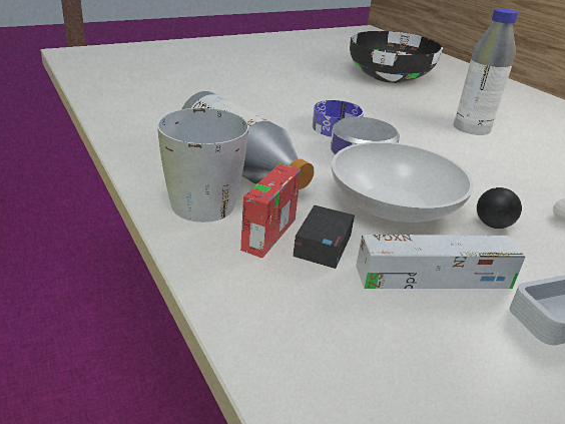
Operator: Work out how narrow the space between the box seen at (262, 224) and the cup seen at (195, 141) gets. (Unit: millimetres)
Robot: 31
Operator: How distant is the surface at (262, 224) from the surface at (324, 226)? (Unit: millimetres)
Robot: 64
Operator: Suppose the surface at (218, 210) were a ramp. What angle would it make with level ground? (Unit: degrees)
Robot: 80
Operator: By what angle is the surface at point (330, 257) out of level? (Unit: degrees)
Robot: 90
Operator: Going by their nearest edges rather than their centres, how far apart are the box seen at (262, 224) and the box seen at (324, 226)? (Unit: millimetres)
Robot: 18
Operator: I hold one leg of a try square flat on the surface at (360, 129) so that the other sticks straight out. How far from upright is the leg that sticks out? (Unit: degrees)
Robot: 0
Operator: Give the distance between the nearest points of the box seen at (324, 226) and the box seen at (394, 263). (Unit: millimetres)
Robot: 16
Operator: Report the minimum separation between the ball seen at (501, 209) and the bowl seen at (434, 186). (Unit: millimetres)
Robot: 13
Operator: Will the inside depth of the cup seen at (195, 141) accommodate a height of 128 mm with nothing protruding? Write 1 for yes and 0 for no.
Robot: 0
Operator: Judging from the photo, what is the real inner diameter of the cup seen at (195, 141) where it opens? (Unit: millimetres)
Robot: 86
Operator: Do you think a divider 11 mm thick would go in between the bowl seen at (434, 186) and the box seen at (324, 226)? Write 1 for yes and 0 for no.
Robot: 1
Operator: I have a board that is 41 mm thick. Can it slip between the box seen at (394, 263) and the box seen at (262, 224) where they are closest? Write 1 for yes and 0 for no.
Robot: 1
